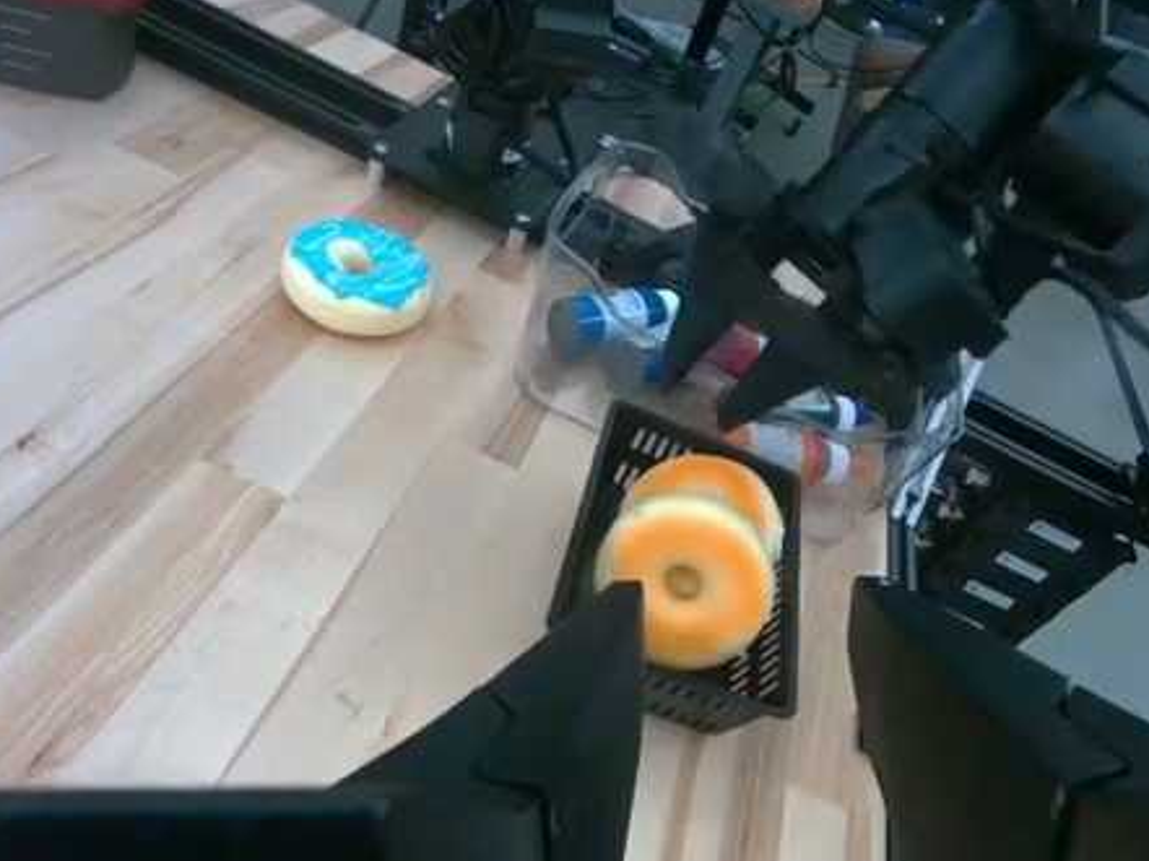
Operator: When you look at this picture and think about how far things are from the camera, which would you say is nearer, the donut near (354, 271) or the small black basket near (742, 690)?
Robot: Should be the small black basket.
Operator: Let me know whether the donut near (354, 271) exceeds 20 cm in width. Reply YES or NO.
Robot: NO
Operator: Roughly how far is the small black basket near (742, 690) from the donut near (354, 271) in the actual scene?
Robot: roughly 314 mm
